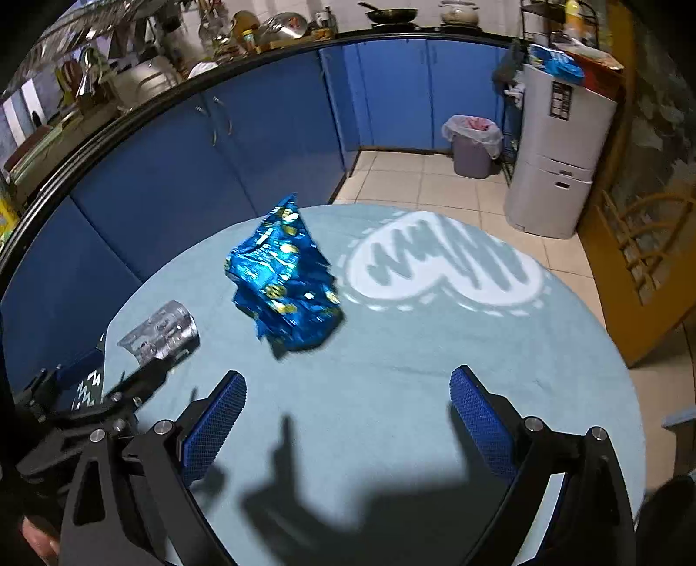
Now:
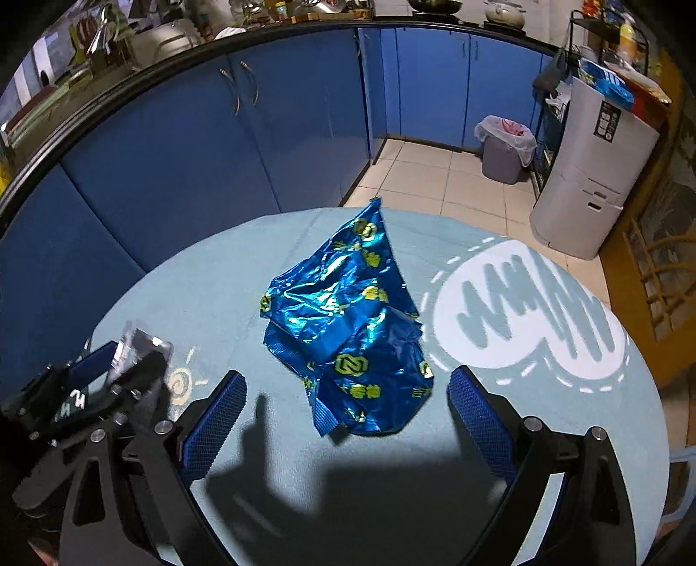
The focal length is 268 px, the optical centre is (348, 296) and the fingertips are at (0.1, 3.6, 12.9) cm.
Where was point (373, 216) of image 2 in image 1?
[289, 204]
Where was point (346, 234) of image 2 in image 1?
[272, 217]
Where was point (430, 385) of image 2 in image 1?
[336, 307]
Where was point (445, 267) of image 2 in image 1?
[361, 236]
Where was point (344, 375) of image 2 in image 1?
[272, 299]
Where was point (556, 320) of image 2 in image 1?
[457, 262]
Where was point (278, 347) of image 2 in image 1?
[240, 299]
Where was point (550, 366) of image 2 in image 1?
[451, 295]
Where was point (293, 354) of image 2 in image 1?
[247, 300]
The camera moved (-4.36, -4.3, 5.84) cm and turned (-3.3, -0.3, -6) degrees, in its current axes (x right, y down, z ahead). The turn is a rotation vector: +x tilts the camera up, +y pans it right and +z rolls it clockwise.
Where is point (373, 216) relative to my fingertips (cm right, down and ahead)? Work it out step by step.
Match in image 1: (289, 204)
Lens distortion: small
Without the rotation = (289, 204) rotated by (3.3, 0.3, 6) degrees = (300, 181)
Disparity in x = 300 - 373 = -73 px
Pixels from centre = 300 - 348 = -48 px
Depth = (focal length * move right - pixels from centre * move ahead) / disparity = (268 * (-4.36) - (-48) * 5.84) / (-73) = (-1168.48 - (-280.32)) / (-73) = -888.16 / (-73) = 12.2 cm
Right of the camera ≈ 1.2 cm
Down from the camera ≈ -3.8 cm
From the fingertips = (right, down, depth) - fingertips = (1.2, -3.8, 12.2) - (0.1, 3.6, 12.9) = (1.1, -7.4, -0.7) cm
Between the fingers? no
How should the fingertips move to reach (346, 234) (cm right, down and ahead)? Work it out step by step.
Match in image 1: (272, 217)
Lens distortion: too large to triangulate
Estimated depth ≈ 11.2 cm
Right of the camera = (x - centre x) * depth / focal length = (346 - 348) * 11.2 / 268 = -0.1 cm
Down from the camera = (y - centre y) * depth / focal length = (234 - 296) * 11.2 / 268 = -2.6 cm
From the fingertips = (right, down, depth) - fingertips = (-0.1, -2.6, 11.2) - (0.1, 3.6, 12.9) = (-0.2, -6.2, -1.7) cm
Between the fingers? no
